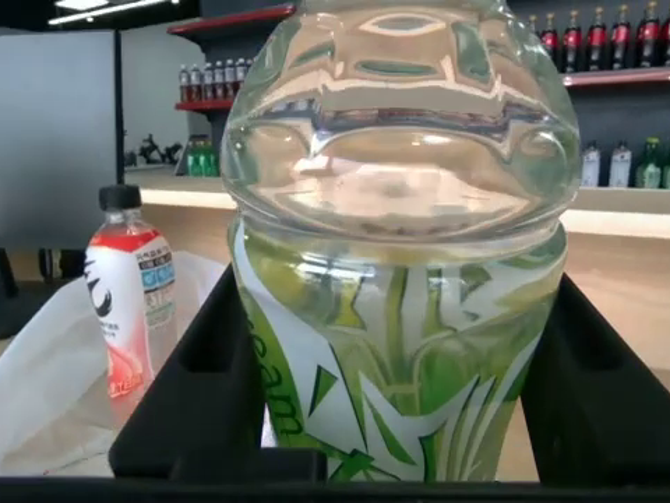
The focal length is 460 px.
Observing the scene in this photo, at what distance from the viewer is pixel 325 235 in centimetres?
7.4

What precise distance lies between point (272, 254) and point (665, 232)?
0.348m

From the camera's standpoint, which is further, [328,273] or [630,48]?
[630,48]

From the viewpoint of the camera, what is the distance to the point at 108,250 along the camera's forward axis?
0.352m

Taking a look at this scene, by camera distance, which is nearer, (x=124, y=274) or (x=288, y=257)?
(x=288, y=257)

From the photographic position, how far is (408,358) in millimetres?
74

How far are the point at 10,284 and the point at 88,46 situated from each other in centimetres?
37.9

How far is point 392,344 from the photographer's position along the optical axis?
73mm

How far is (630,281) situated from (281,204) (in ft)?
1.516

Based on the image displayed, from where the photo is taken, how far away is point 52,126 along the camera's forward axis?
0.627 metres

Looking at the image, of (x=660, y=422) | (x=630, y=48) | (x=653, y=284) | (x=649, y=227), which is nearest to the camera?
(x=660, y=422)

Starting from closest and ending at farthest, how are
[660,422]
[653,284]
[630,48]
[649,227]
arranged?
[660,422], [649,227], [653,284], [630,48]

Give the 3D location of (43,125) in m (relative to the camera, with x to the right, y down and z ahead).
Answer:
(-0.392, -0.171, 0.630)

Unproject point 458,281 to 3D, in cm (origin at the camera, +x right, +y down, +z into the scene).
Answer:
(2.0, 0.5, 7.2)

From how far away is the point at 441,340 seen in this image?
2.87 inches

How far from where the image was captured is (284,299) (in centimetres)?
7.5

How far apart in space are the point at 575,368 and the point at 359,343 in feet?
0.128

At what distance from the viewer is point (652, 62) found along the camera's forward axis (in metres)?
1.295

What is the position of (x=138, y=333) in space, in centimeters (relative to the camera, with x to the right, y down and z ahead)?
(-15.4, 6.4, 36.7)

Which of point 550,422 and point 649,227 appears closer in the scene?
point 550,422

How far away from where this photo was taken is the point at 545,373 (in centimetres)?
8.7

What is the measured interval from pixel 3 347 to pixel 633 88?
1.655 meters

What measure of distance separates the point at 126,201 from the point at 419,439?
1.099 ft
